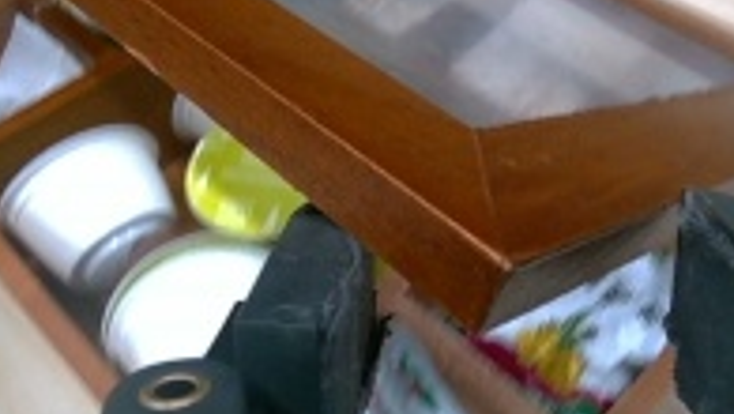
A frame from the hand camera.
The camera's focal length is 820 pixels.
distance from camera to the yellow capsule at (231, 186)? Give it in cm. 24.5 cm
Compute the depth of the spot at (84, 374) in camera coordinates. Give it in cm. 20.2 cm
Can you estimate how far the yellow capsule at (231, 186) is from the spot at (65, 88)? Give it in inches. 2.6 in
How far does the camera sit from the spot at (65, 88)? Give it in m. 0.266 m
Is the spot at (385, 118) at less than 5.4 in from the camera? Yes
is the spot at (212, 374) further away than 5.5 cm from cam Yes
